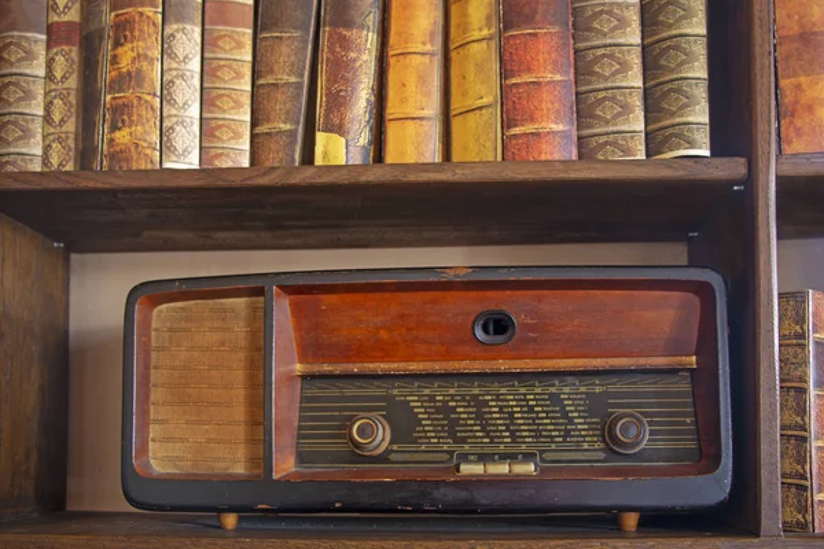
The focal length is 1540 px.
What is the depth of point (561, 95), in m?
1.533
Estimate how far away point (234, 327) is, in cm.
154.1
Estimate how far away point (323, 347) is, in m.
1.534
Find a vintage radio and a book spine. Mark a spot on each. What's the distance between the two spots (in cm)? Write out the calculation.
Vintage radio: pixel (427, 391), depth ≈ 151.9 cm
Book spine: pixel (795, 413), depth ≈ 149.9 cm
Difference in the image plane ≈ 35.9 cm
Depth difference = 151.9 - 149.9 = 2.0 cm
Straight-line distance = sqrt(difference in the image plane^2 + depth difference^2) = sqrt(35.9^2 + 2.0^2) = 36.0 cm
